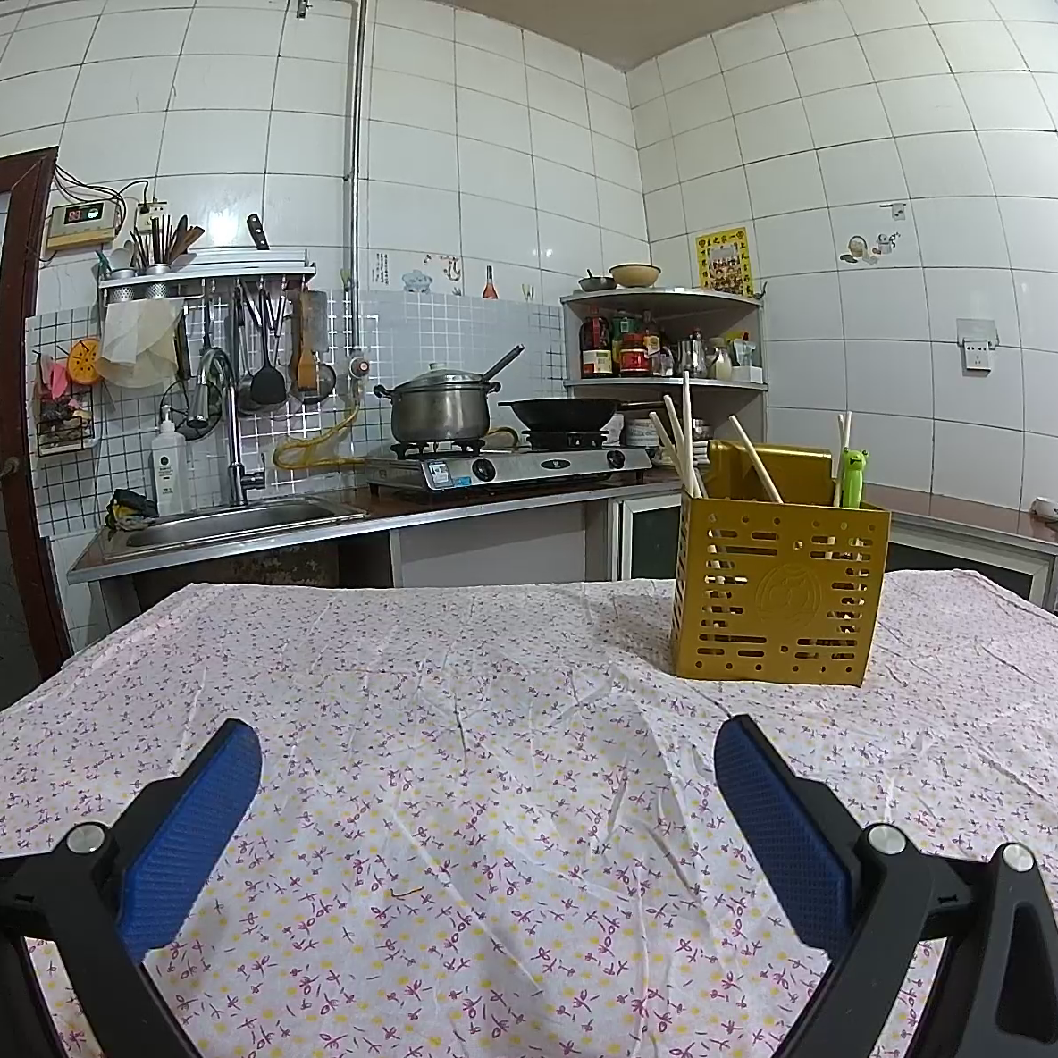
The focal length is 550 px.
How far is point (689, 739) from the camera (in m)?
0.30
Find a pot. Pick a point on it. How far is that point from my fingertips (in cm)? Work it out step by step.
Where the fingertips would meet: at (482, 714), depth ≈ 13.1 cm
Pot: at (441, 405), depth ≈ 125.4 cm
Ahead = object depth - fingertip depth = 125.4 - 13.1 = 112.3 cm
Right of the fingertips ≈ -9.8 cm
Down from the fingertips ≈ -42.2 cm
Total distance = sqrt(ahead^2 + right^2 + down^2) = sqrt(112.3^2 + (-9.8)^2 + (-42.2)^2) = 120.4 cm
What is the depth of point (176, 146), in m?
1.03
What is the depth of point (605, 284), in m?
1.76
